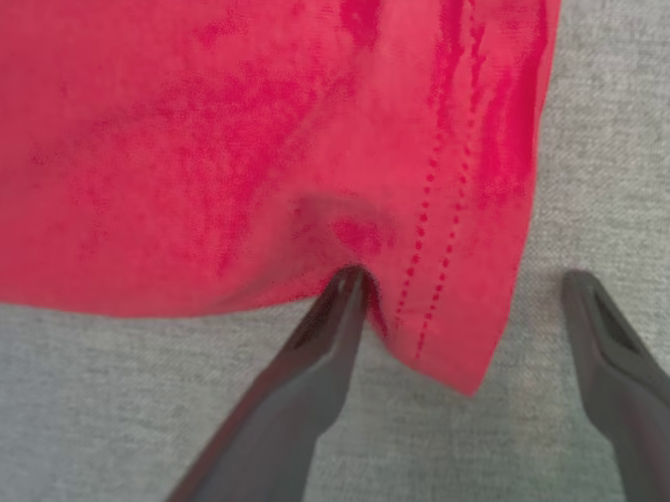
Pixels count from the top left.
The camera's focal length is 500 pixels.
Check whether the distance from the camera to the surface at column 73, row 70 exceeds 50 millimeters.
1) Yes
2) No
1) Yes
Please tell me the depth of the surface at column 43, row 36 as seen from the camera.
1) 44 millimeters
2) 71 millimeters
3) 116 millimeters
3) 116 millimeters
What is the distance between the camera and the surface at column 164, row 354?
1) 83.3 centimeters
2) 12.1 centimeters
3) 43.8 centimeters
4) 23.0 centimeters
2) 12.1 centimeters
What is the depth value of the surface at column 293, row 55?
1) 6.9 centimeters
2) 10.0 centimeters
2) 10.0 centimeters
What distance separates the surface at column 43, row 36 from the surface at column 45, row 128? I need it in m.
0.019 meters
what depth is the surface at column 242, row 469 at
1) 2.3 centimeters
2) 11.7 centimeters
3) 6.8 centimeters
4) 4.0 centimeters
3) 6.8 centimeters
